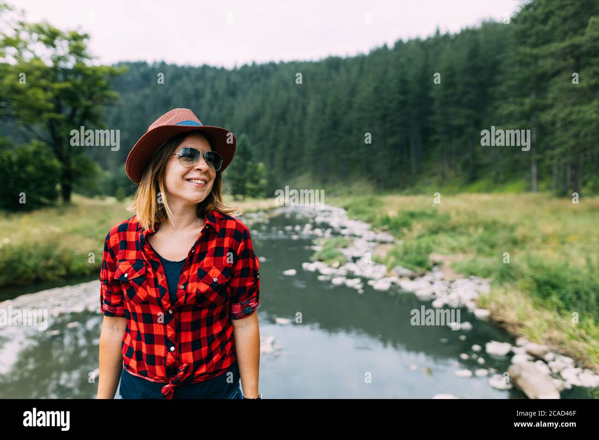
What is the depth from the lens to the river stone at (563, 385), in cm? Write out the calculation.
Opposite edges: (552, 380), (571, 387)
True size across the line of sight ≈ 26.0 cm
Apparent size = √((571 − 552)² + (387 − 380)²) = 20 px
Focal length ≈ 300 px
Distance from the camera = focal length × true size / apparent size = 300 × 26.0 / 20 = 390.0 cm
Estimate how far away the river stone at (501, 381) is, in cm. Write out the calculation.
Opposite edges: (488, 383), (511, 383)
True size across the line of sight ≈ 31.4 cm
Apparent size = 511 − 488 = 23 px
Distance from the camera = focal length × true size / apparent size = 300 × 31.4 / 23 = 409.6 cm
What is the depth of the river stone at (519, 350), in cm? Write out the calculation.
Opposite edges: (511, 350), (526, 350)
True size across the line of sight ≈ 23.4 cm
Apparent size = 526 − 511 = 15 px
Distance from the camera = focal length × true size / apparent size = 300 × 23.4 / 15 = 468.0 cm
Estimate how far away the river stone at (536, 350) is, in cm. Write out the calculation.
Opposite edges: (525, 345), (548, 353)
True size across the line of sight ≈ 37.0 cm
Apparent size = √((548 − 525)² + (353 − 345)²) = 24 px
Distance from the camera = focal length × true size / apparent size = 300 × 37.0 / 24 = 462.5 cm
